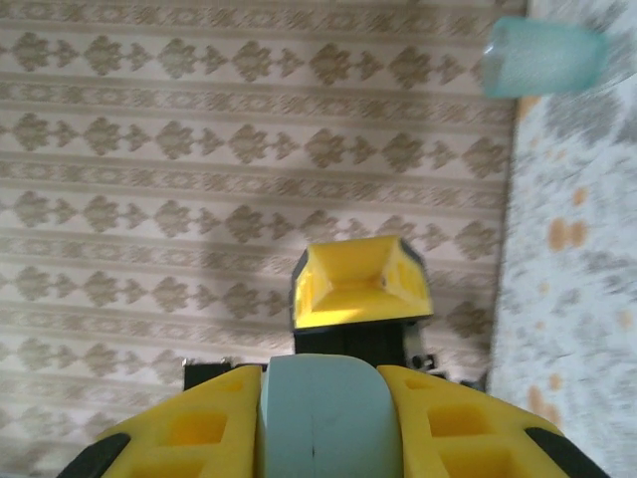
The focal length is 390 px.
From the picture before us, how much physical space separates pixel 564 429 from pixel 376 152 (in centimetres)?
46.9

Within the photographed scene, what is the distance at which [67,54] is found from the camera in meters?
0.698

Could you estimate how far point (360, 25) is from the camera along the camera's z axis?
0.654 metres

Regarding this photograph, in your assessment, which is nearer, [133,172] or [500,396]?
[500,396]

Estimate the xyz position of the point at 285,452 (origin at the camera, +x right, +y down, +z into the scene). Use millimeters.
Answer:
(-6, 34, 62)

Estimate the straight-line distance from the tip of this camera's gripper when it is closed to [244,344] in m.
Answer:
0.666

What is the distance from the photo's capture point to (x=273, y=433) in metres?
0.064

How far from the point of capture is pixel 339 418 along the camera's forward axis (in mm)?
66

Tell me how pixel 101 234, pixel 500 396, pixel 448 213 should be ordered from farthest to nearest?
pixel 101 234
pixel 448 213
pixel 500 396

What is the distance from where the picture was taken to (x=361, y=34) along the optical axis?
655 millimetres

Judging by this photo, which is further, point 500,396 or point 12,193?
point 12,193

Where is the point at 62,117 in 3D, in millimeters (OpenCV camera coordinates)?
(-479, -225, 710)

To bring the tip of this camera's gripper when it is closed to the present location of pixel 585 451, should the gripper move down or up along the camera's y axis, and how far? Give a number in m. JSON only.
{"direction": "down", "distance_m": 0.166}

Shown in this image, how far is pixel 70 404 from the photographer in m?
0.766

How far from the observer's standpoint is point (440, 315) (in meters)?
0.689

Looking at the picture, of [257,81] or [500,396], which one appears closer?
[500,396]

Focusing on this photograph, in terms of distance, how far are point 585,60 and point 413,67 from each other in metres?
0.321

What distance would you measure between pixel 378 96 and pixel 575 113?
32.1 centimetres

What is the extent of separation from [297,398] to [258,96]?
679 mm

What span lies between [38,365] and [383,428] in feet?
3.048

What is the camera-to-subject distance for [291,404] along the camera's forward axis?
67 millimetres

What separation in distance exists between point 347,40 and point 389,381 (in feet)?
2.248

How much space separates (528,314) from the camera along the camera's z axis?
1.634 ft

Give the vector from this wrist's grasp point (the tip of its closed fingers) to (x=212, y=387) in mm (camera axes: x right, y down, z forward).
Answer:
(-23, -6, -15)

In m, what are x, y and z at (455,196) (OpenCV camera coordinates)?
(0.231, -0.072, 0.669)

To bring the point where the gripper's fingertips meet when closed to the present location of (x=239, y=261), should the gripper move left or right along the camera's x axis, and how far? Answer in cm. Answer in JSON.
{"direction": "left", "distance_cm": 15.1}

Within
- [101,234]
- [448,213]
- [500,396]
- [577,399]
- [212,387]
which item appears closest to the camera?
[212,387]
